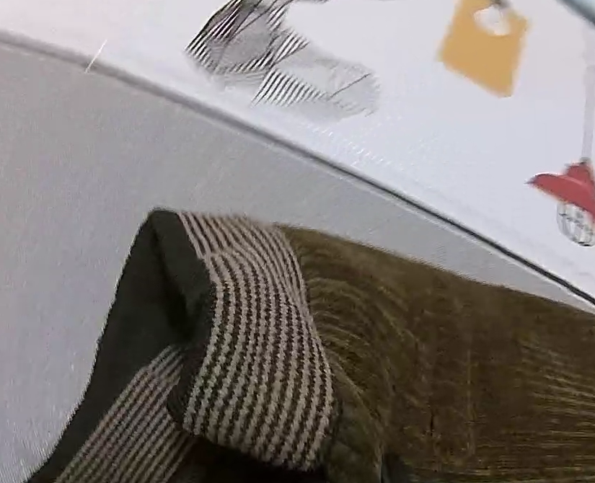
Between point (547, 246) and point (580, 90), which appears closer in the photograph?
point (547, 246)

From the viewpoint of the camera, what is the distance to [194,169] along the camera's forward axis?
0.279 m

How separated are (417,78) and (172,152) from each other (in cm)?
16.9

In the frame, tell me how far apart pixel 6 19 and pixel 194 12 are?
0.131m

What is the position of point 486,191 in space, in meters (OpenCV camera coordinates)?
(0.114, -0.033, 0.314)

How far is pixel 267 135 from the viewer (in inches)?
11.75

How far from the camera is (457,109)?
0.341m

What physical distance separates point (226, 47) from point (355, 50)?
85 mm

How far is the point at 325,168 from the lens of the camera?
0.970ft

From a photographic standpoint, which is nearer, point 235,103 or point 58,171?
point 58,171

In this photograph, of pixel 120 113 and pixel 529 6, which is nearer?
pixel 120 113

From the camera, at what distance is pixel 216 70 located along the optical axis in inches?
12.32

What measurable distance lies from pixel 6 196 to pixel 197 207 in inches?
4.08

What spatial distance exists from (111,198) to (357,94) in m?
0.160

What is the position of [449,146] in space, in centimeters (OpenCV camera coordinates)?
(9.3, -6.1, 32.3)

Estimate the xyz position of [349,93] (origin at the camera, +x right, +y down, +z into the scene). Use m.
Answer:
(0.030, -0.093, 0.326)

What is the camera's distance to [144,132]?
28.4 centimetres

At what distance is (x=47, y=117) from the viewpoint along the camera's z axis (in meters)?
0.277

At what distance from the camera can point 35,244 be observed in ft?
0.802

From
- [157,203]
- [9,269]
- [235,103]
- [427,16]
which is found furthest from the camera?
[427,16]

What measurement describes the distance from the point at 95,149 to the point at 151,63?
0.226ft

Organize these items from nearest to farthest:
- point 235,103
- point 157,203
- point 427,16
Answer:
1. point 157,203
2. point 235,103
3. point 427,16

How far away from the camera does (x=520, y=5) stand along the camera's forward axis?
423mm
